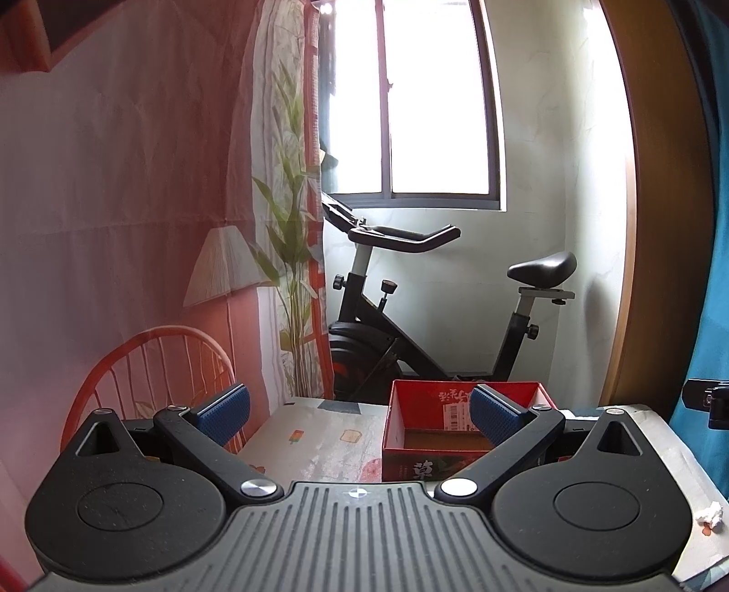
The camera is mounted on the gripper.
Question: delta depth the point at (379,357) vs the point at (228,297)? Roughly is fine.
Answer: around 0.60 metres

Question: Along the viewing direction, how far away is the spot @ (319,439)? Roughly is fine.
Answer: around 0.67 metres

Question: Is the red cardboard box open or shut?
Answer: The red cardboard box is open at the top.

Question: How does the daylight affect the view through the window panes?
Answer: The bright daylight overexposes the panes, so they look almost completely white.

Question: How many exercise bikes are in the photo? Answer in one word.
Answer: One

